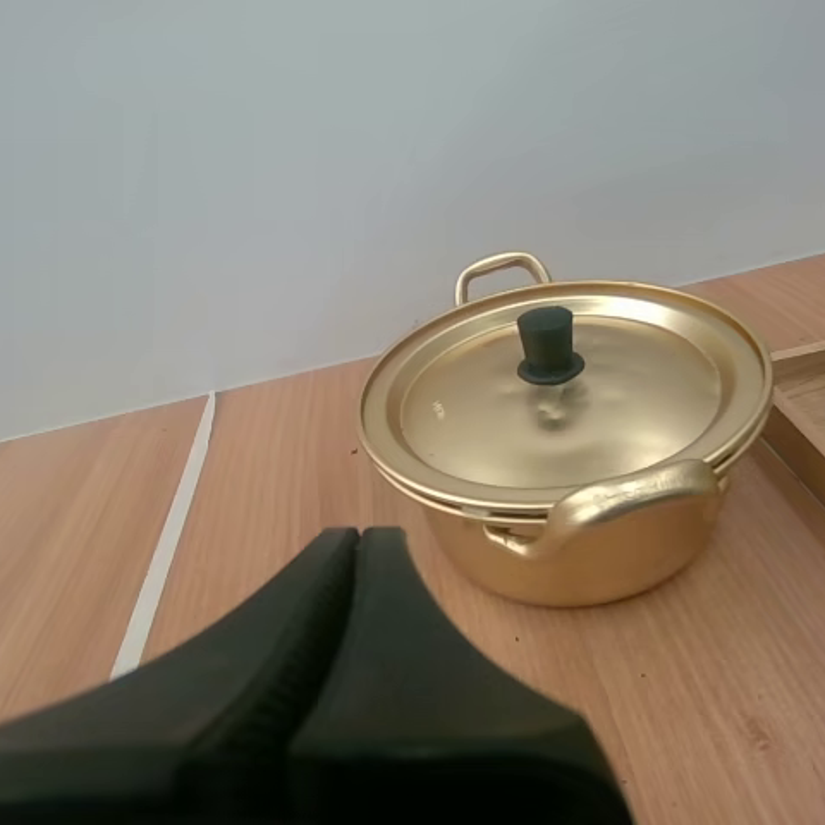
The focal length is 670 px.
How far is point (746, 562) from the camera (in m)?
0.277
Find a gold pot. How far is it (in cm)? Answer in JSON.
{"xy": [568, 425], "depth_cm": 25.4}
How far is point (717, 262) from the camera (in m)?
0.489
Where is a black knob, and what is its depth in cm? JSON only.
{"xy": [552, 361], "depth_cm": 27.3}
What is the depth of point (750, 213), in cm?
47.1
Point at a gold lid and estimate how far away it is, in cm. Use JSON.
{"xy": [674, 382], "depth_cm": 26.7}
